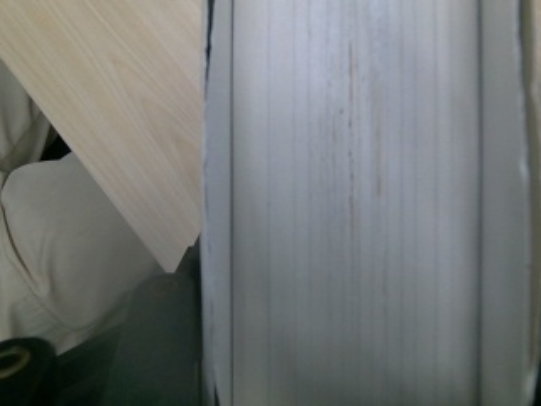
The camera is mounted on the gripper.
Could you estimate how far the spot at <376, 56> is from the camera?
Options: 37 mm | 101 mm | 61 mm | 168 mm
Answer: 61 mm
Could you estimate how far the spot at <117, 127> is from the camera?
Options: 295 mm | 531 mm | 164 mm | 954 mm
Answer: 295 mm
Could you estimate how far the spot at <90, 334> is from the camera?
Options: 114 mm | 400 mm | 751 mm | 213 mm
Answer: 400 mm
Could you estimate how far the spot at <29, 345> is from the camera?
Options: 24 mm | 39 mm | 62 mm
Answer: 62 mm
